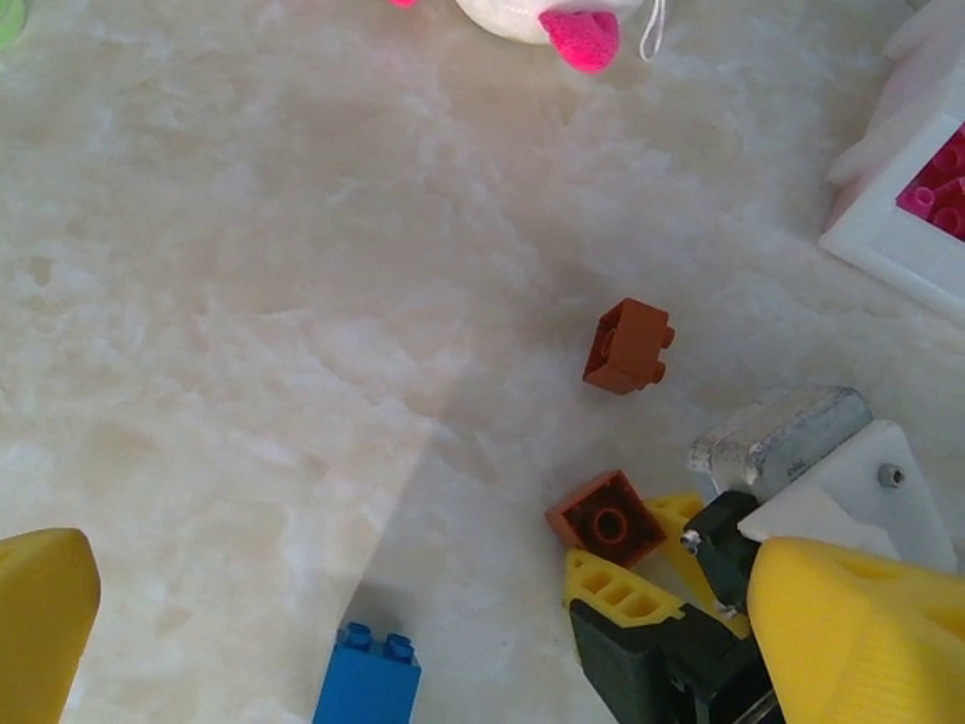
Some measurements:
Query: With pixel x growing to the right, is the x of the orange-brown lego at (624,362) minus the x of the blue lego at (371,677) positive or negative?
Result: Positive
Query: Seen from the wrist camera, if the arm fetches the orange-brown lego at (624,362) and brings it back to the gripper's starting point, is the trip back a move to the left?
Result: Yes
Query: If fog creeps into the image from the bottom edge, which of the orange-brown lego at (624,362) or the blue lego at (371,677) is swallowed first?
Result: The blue lego
